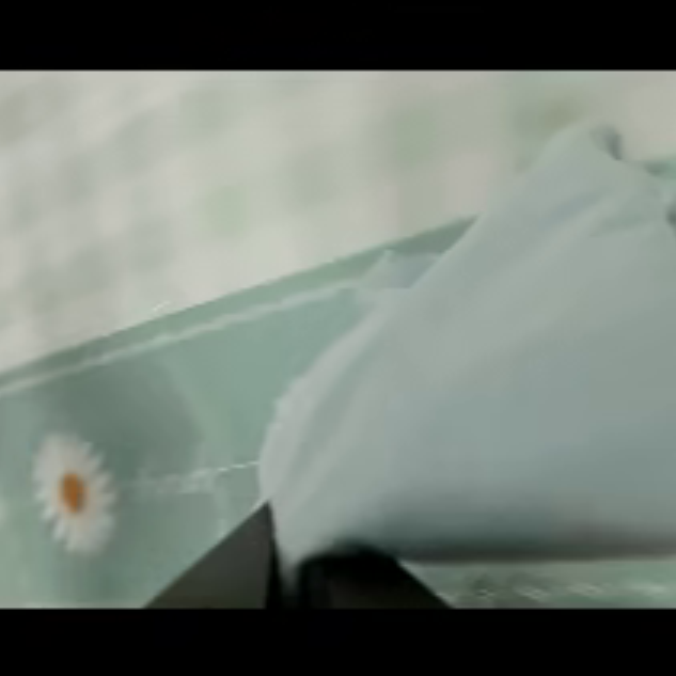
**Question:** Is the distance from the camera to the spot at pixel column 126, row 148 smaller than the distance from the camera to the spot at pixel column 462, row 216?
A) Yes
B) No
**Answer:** B) No

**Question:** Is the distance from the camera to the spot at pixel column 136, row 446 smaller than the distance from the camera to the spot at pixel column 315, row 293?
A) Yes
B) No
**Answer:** B) No

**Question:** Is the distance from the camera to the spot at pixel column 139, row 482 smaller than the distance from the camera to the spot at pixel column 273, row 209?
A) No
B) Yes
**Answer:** A) No

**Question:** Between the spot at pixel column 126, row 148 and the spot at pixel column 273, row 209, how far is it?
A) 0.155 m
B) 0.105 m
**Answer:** A) 0.155 m

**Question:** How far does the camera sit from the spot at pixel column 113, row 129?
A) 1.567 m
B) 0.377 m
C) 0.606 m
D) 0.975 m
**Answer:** C) 0.606 m

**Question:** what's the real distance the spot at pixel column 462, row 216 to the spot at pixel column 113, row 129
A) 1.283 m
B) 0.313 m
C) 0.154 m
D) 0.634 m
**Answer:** B) 0.313 m

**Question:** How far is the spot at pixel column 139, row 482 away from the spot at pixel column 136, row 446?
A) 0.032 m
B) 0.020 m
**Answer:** A) 0.032 m

